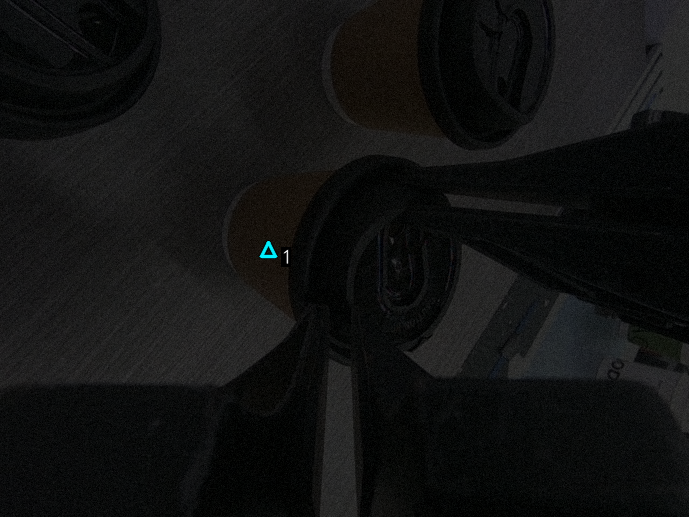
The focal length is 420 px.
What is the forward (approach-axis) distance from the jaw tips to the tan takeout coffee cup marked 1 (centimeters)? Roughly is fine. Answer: around 3 cm
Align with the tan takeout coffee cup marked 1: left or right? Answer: left
